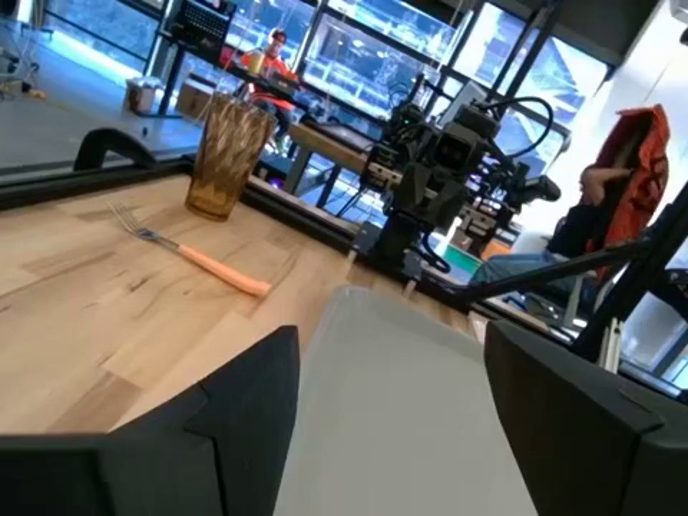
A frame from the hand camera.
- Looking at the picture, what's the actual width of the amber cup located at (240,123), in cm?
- About 7.2 centimeters
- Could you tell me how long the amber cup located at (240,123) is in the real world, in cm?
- About 16.1 centimeters
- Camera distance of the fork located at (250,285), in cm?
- About 50.3 centimeters
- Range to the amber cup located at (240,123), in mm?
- About 603 millimeters
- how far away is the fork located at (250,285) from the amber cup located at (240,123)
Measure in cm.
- About 23.2 centimeters
